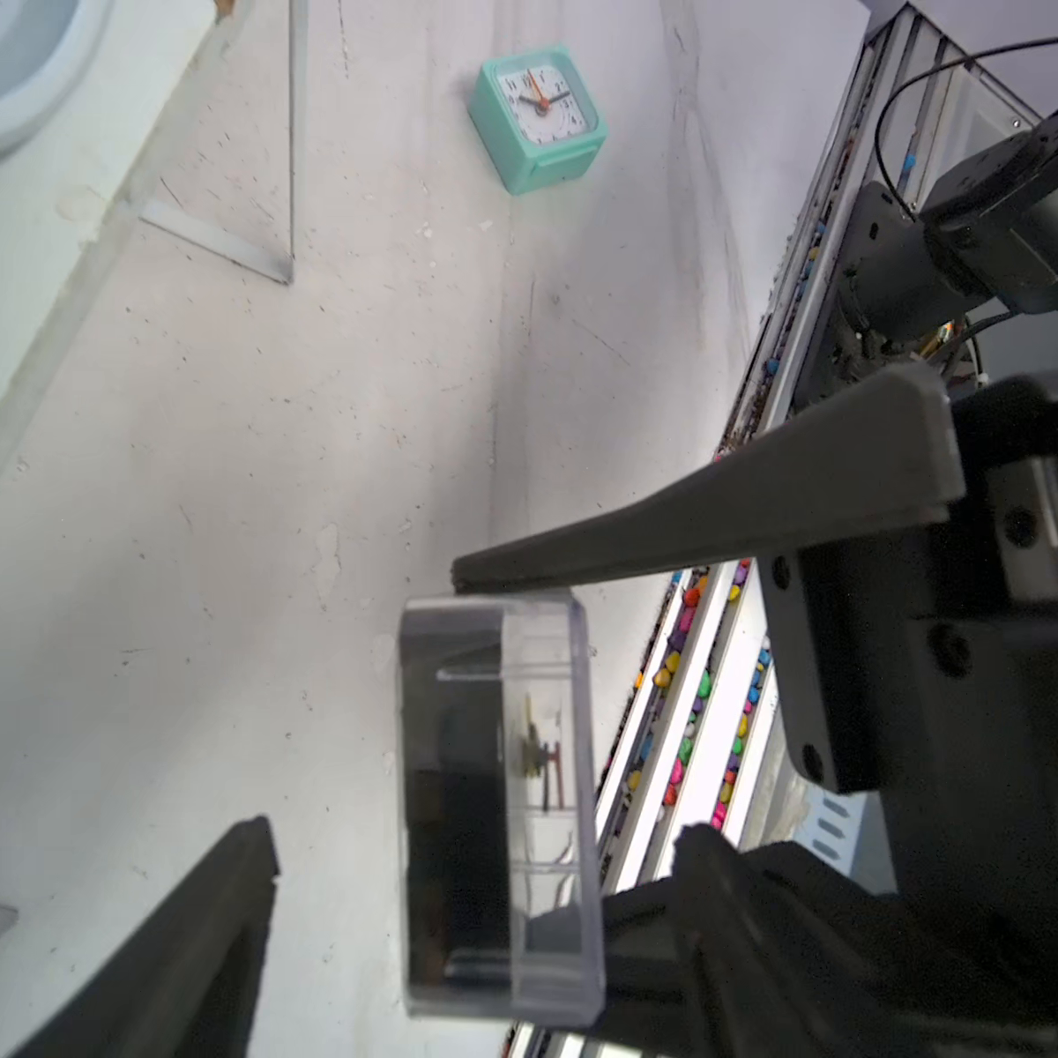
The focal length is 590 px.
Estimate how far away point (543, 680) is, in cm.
9.0
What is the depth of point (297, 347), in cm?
29.9
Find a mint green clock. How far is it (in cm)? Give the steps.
Pixel: (539, 122)
Endpoints: (484, 142), (587, 92)
Size in the image = √((587 - 484)² + (142 - 92)²) = 114 px
Real size ≈ 6.9 cm
Depth = focal length × real size / size in the image = 590 × 6.9 / 114 = 35.7 cm
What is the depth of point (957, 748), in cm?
9.6
